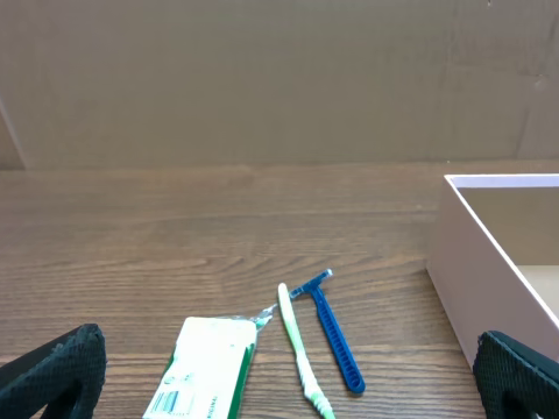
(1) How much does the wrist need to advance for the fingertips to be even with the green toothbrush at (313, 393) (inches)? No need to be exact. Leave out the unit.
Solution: 4
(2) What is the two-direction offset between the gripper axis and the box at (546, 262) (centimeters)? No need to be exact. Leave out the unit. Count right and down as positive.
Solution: 26, 14
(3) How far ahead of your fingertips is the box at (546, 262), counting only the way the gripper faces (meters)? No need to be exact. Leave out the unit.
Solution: 0.25
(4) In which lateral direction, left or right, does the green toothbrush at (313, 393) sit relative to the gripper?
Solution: right
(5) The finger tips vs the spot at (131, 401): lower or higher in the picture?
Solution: higher
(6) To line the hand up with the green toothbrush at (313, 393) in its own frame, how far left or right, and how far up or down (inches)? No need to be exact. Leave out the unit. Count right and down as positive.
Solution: 1, 6
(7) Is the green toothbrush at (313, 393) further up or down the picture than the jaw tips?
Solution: down
